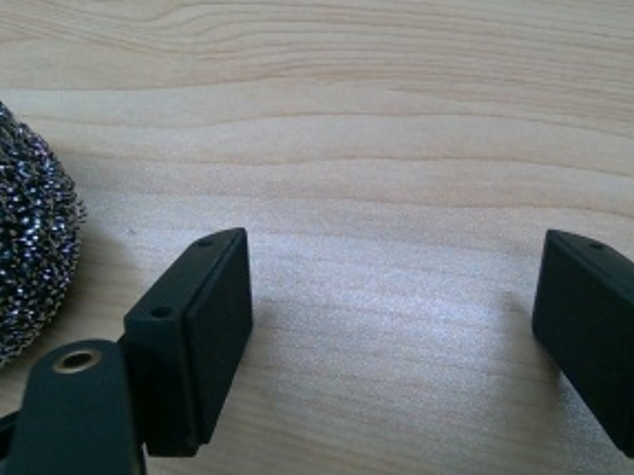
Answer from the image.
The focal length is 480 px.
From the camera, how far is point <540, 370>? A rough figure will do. 10 cm
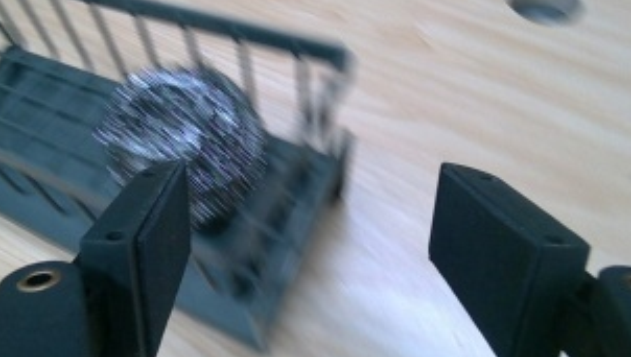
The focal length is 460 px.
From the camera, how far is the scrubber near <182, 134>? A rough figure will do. 19 cm
